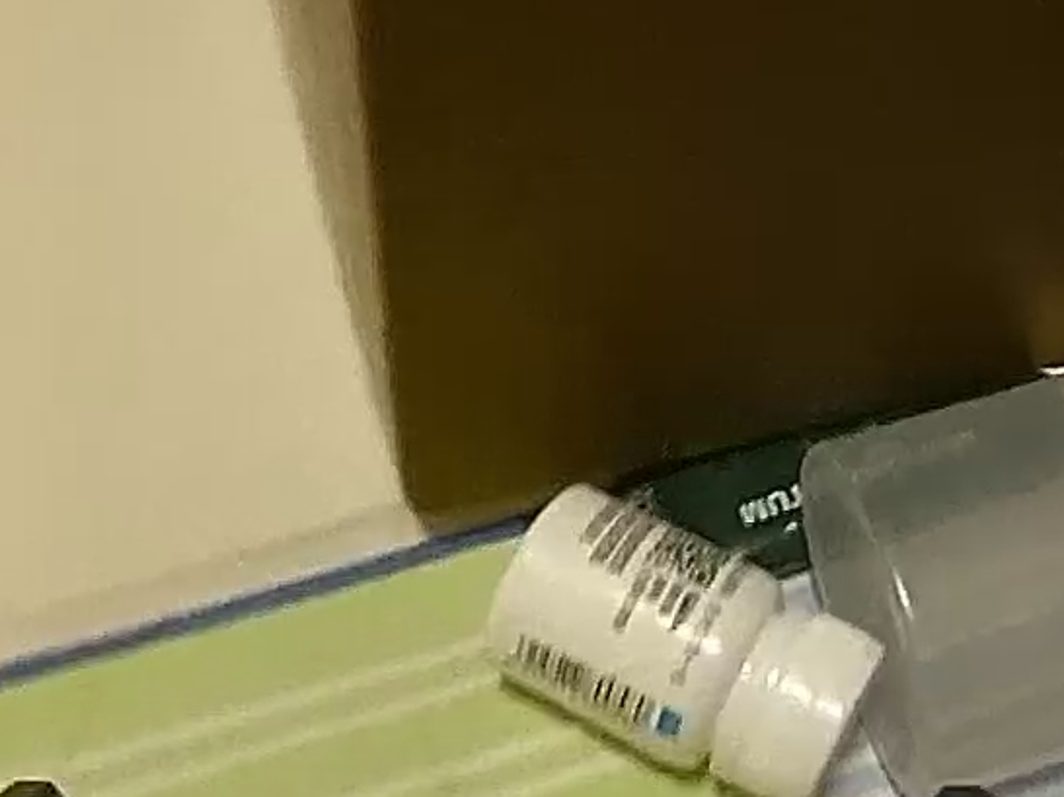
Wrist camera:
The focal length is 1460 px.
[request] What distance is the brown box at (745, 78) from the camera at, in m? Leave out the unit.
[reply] 0.152
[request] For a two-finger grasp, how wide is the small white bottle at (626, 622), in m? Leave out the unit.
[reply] 0.028
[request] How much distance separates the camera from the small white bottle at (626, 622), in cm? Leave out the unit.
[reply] 18.0
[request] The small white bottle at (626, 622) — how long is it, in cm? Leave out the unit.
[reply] 4.7
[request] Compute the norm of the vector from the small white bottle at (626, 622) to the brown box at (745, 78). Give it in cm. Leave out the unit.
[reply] 6.9
